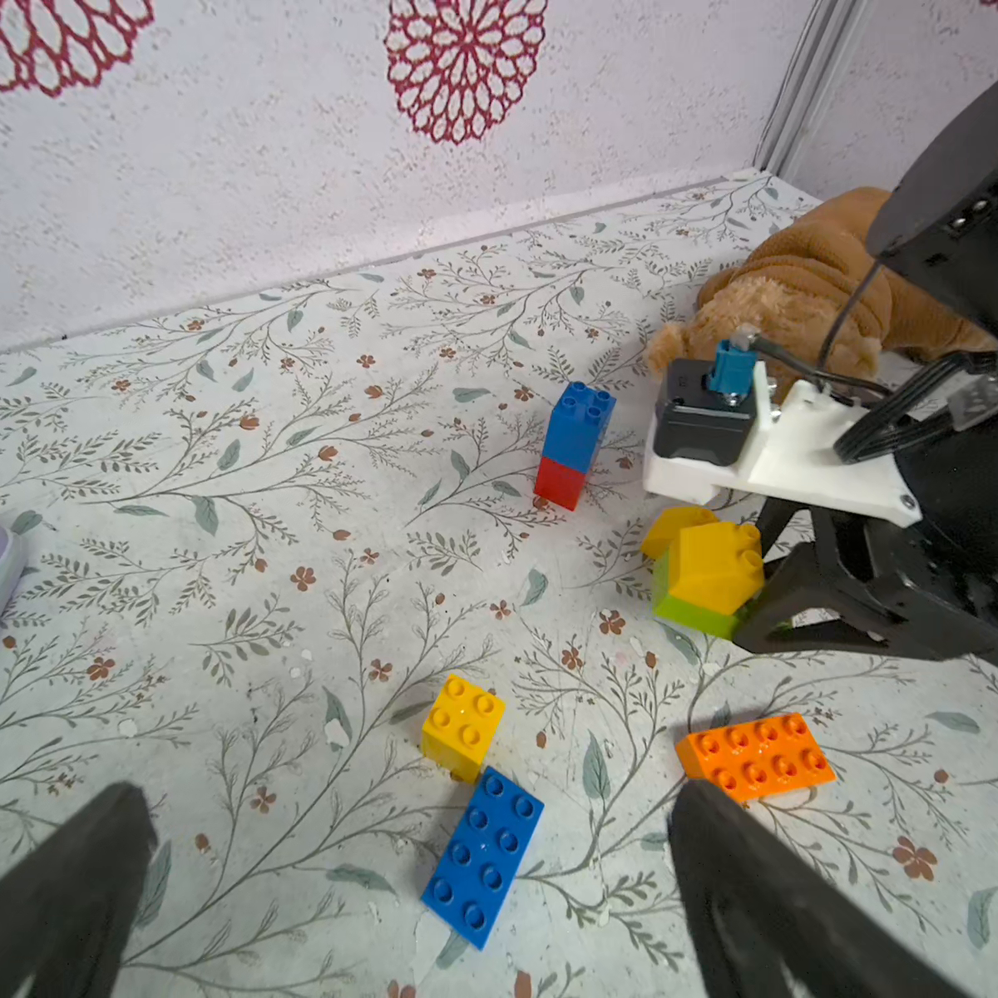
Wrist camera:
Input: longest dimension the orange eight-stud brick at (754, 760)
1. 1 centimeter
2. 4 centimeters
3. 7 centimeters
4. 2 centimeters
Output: 3
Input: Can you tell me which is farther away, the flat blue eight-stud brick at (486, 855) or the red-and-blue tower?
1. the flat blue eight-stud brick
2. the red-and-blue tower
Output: 2
